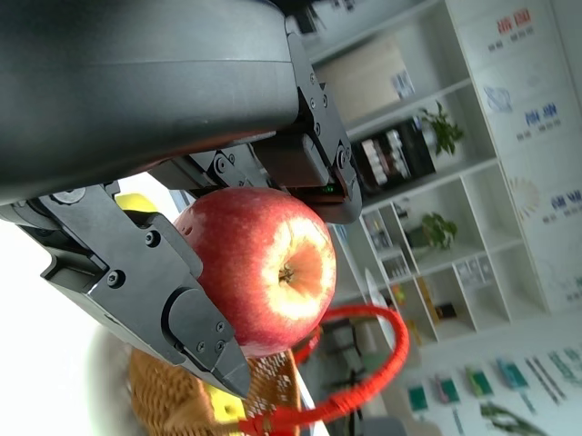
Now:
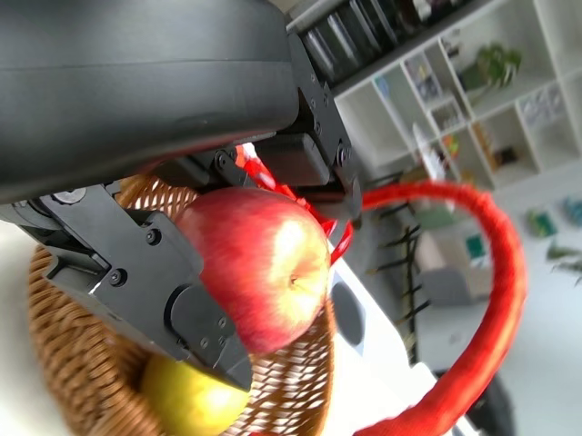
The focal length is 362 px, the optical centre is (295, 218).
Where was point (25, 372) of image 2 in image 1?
[105, 390]
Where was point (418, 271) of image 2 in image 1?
[361, 417]
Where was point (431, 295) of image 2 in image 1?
out of view
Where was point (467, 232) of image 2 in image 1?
[411, 382]
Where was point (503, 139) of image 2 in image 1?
[443, 295]
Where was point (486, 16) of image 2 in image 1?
[430, 192]
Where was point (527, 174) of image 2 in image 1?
[465, 331]
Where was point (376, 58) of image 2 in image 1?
hidden
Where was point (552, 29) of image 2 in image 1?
[479, 211]
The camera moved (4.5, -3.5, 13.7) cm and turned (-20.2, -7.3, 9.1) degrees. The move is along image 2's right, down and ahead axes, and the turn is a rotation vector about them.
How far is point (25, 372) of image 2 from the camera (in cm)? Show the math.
In image 1: (105, 390)
Lens distortion: small
Without the rotation = (105, 390) rotated by (20.2, 7.3, -9.1) degrees = (192, 267)
Parallax in x = 192 − 25 = 167 px
Pixels from centre = 192 − 295 = -103 px
Depth = (focal length × move right − pixels from centre × move ahead) / parallax = (362 × 4.5 − (-103) × 13.7) / 167 = (1629 − (-1411.1)) / 167 = 3040.1 / 167 = 18.2 cm
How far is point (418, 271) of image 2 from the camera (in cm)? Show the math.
In image 1: (361, 417)
Lens distortion: small
Without the rotation = (361, 417) rotated by (20.2, 7.3, -9.1) degrees = (419, 262)
Parallax in y = 262 − 271 = -9 px, too small to triangulate
Depth by eye ≈ 261.8 cm
